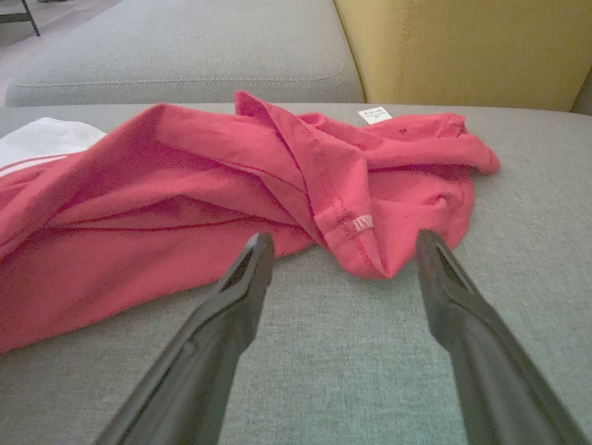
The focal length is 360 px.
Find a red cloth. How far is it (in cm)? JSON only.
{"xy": [116, 226], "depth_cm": 16.3}
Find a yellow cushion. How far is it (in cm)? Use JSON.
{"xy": [477, 6], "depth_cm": 42.5}
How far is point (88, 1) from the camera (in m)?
2.450
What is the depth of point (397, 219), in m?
0.192
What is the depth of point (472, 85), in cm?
49.4
